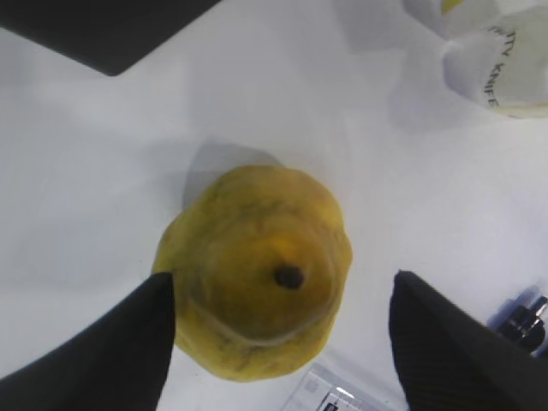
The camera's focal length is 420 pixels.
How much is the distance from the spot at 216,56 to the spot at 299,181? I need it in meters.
About 0.062 m, straight-line.
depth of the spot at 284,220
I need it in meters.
Roughly 0.111 m.
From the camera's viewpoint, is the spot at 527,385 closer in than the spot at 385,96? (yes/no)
Yes
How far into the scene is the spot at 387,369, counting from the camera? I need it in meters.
Its depth is about 0.187 m.
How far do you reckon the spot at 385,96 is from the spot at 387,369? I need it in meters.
I get 0.118 m.
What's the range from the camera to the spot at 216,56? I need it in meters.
That's 0.168 m.
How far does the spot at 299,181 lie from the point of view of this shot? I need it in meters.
The camera is 0.150 m from the spot at 299,181.
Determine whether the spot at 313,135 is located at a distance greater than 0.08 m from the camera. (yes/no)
Yes
